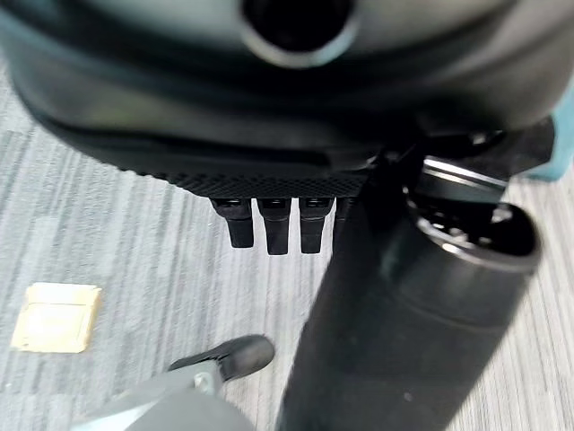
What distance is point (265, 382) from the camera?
0.568 meters

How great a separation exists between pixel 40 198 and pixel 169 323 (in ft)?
1.213

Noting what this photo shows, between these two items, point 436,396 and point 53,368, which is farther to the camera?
point 53,368

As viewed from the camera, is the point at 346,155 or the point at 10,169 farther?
the point at 10,169

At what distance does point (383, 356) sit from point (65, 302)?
67.5cm

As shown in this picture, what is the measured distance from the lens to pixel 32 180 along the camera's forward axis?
0.560 m

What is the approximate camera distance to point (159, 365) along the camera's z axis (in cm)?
53.8

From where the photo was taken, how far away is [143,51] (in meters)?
0.049

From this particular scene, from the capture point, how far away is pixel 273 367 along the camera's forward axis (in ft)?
1.891

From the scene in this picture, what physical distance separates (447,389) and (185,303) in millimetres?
588

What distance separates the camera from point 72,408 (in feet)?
1.632

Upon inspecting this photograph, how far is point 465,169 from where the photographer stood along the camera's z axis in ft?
0.192

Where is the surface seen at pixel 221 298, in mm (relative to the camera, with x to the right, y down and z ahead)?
(-169, 155, 582)

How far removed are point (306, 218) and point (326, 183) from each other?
61 mm

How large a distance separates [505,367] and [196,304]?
0.761 meters

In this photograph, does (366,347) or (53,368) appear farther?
(53,368)

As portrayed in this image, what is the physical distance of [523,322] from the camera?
2.358 ft

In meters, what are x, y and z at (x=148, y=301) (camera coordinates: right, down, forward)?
(-0.310, 0.153, 0.556)

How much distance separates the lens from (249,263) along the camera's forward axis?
60.7 centimetres

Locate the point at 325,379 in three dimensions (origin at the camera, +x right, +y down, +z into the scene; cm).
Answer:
(0.7, 4.2, 7.5)
